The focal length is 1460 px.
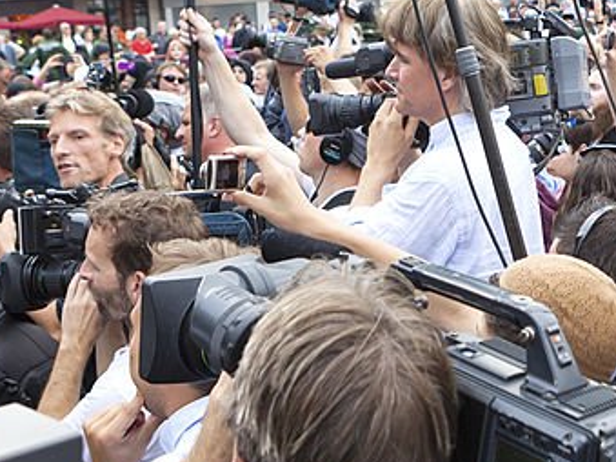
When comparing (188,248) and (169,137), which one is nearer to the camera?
(188,248)

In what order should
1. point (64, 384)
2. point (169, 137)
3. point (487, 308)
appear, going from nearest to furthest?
point (487, 308)
point (64, 384)
point (169, 137)

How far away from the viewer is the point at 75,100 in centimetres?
545

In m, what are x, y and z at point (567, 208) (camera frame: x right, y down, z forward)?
(0.81, -0.07, 4.50)

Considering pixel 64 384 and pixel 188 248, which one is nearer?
pixel 188 248

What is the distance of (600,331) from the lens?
2652mm

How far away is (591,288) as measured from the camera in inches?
106

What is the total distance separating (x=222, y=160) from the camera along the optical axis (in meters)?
5.05

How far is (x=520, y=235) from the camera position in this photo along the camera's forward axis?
3264mm

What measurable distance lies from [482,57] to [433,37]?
0.54 ft

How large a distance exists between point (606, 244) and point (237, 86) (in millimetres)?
1508

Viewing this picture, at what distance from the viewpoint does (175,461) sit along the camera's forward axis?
236 centimetres

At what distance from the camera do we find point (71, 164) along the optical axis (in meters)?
5.38

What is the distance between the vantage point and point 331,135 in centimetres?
590

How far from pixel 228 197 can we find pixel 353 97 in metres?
1.96

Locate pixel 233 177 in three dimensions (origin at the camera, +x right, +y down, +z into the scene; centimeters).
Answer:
(-24, -18, 492)

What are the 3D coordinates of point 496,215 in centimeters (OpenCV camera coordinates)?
(53, -4, 405)

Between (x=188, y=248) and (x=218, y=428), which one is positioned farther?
(x=188, y=248)

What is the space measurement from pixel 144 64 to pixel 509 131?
312 inches

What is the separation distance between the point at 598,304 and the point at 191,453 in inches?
36.4

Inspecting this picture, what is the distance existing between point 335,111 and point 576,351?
2.99 m

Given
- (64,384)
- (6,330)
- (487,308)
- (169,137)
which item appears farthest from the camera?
(169,137)

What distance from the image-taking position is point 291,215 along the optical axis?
3548 mm
